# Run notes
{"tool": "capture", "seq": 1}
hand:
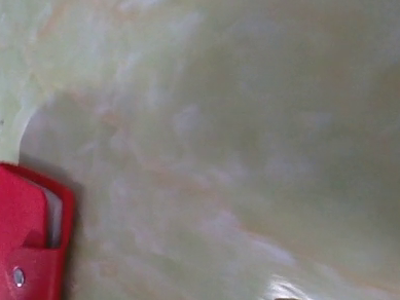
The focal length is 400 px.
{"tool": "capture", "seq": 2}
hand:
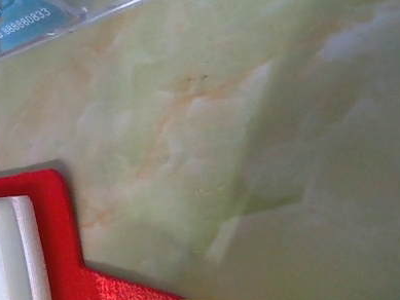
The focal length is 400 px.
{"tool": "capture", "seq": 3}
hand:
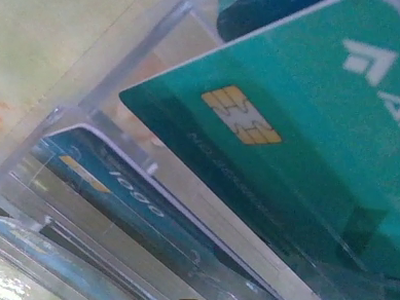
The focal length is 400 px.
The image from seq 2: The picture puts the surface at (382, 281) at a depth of 0.076 m.
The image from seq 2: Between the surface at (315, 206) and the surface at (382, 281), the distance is 0.017 m.
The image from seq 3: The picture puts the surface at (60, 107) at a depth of 0.117 m.
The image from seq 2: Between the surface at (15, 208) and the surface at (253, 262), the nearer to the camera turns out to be the surface at (253, 262).
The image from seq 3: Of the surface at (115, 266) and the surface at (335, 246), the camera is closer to the surface at (335, 246).
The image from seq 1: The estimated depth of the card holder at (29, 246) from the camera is 0.212 m.
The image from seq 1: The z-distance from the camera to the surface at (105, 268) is 0.201 m.
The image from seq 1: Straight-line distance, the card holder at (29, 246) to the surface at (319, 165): 0.161 m.
